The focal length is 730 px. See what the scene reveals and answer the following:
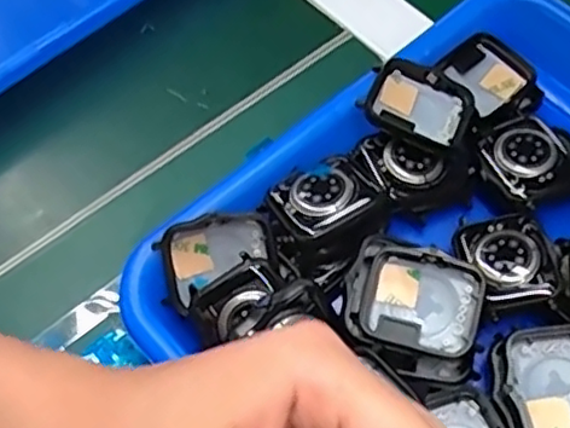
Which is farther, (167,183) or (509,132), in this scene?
(167,183)

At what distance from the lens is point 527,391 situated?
26.5 cm

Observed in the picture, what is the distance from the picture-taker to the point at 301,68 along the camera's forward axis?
1.228ft

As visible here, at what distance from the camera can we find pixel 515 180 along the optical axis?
29.3cm

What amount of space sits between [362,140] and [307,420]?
0.498 ft

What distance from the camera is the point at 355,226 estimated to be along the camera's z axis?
28.1cm

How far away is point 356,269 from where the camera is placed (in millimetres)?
272

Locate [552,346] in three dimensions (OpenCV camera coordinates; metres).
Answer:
(0.098, 0.049, 0.268)

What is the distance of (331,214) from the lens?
277mm

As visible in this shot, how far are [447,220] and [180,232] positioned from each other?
111 millimetres

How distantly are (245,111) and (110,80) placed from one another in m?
0.08

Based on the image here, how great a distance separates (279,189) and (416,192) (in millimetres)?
57

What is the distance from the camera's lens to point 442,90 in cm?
31.4

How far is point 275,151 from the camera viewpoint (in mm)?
297

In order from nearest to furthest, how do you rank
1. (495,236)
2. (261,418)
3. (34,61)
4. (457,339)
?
1. (261,418)
2. (457,339)
3. (495,236)
4. (34,61)

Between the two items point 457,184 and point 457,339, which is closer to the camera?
point 457,339

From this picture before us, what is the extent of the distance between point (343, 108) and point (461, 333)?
0.344ft

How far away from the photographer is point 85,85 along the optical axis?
0.38 metres

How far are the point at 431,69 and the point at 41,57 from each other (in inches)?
7.43

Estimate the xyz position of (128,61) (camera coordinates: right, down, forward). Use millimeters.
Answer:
(-83, -81, 386)

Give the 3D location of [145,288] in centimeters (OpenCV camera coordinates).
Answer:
(-5.2, 2.8, 27.2)

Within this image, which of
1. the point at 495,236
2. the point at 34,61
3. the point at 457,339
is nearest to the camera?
the point at 457,339

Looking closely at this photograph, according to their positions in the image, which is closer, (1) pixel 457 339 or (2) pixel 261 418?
(2) pixel 261 418
